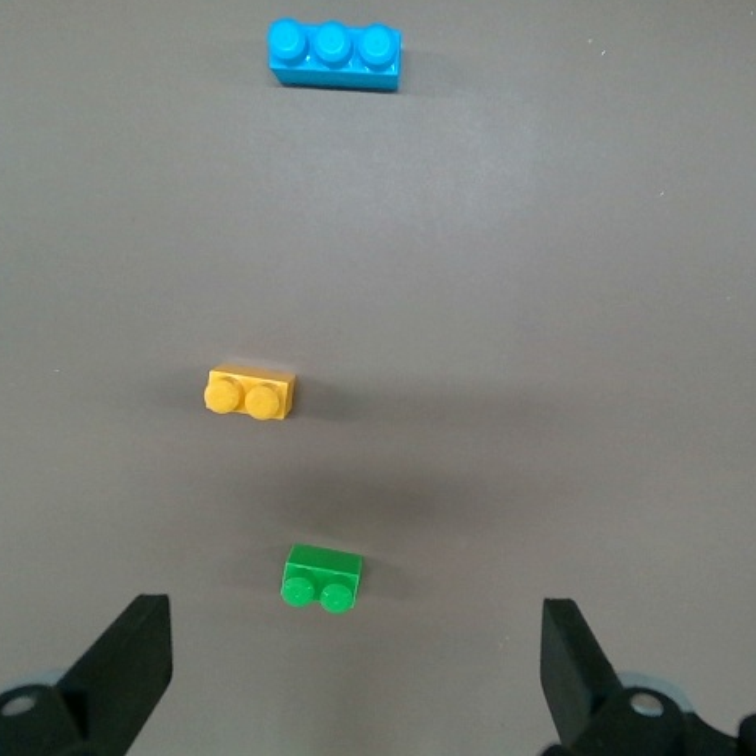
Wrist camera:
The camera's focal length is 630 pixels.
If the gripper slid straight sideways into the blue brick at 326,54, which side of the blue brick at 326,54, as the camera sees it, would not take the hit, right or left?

left

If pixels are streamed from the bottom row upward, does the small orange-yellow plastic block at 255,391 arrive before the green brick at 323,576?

no

